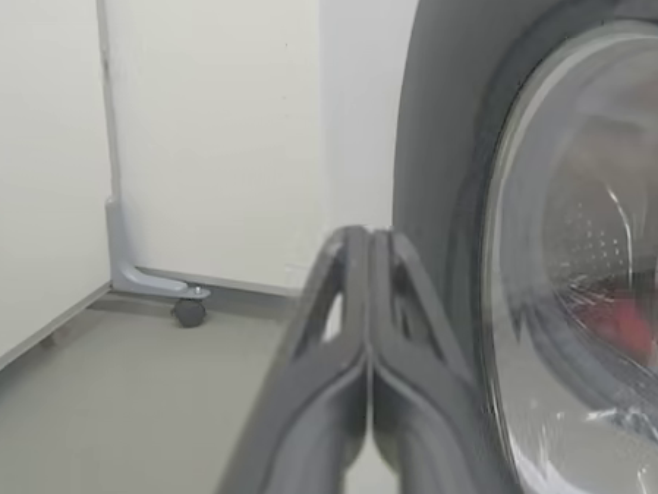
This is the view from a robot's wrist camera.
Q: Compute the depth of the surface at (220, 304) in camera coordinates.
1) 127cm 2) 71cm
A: 1) 127cm
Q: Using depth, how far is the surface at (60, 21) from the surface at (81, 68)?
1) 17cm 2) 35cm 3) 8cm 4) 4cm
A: 3) 8cm
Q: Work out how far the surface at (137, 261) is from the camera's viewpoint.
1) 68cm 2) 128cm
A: 2) 128cm
